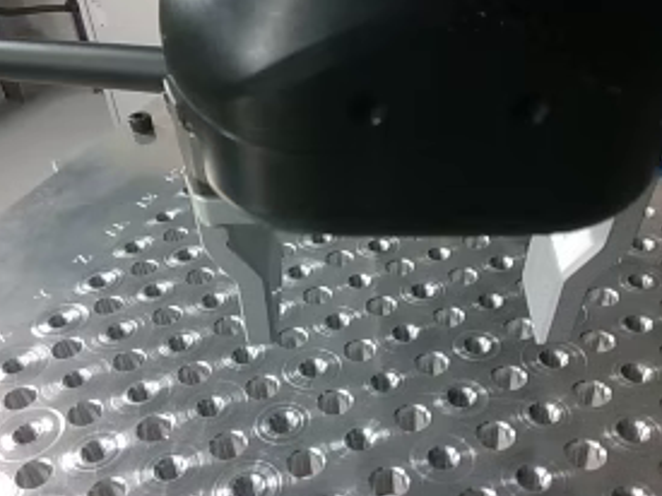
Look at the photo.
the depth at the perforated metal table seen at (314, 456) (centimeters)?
It's 16.8 cm away.
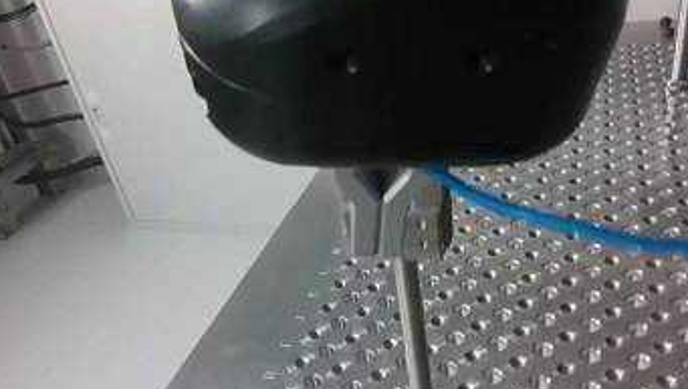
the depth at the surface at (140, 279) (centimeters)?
It's 155.9 cm away.
